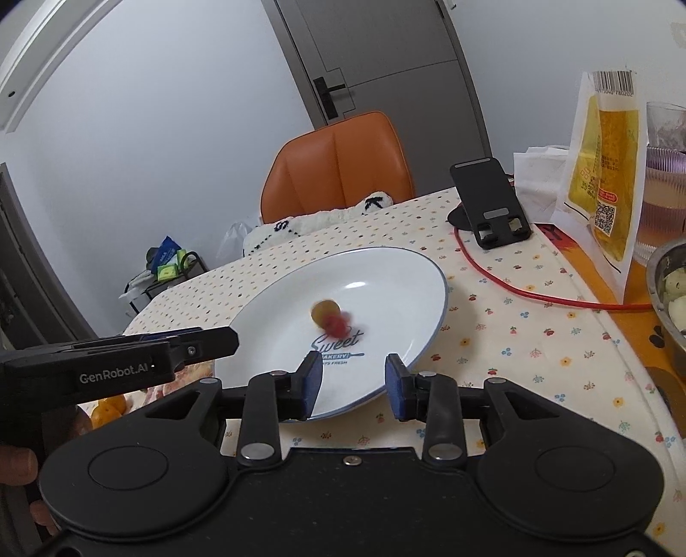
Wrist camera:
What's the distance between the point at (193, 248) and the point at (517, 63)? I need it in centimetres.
roughly 204.6 centimetres
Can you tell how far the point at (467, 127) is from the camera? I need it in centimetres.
roughly 151.4 centimetres
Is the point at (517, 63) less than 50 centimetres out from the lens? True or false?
false
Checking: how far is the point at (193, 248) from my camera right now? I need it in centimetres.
roughly 190.7 centimetres
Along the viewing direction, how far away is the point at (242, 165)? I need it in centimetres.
roughly 164.6 centimetres
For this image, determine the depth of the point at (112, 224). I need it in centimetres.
roughly 179.4 centimetres
